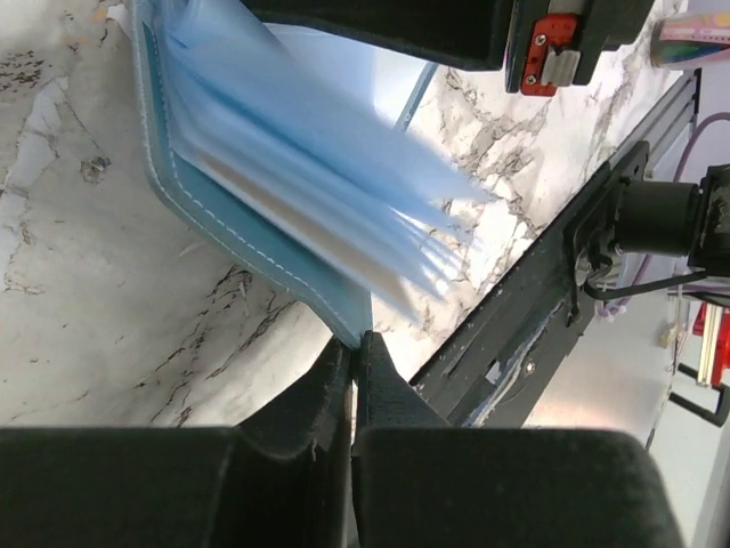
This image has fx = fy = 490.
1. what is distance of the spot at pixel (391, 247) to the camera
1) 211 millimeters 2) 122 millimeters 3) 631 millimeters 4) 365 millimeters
2)
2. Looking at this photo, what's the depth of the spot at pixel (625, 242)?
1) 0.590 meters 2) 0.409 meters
2)
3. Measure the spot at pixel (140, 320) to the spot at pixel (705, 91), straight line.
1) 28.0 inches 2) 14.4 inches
1)
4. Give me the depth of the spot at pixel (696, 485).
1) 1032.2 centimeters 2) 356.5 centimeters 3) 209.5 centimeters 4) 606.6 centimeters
3)
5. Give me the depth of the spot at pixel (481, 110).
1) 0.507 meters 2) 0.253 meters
2)
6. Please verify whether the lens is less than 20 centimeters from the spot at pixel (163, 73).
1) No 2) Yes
2)
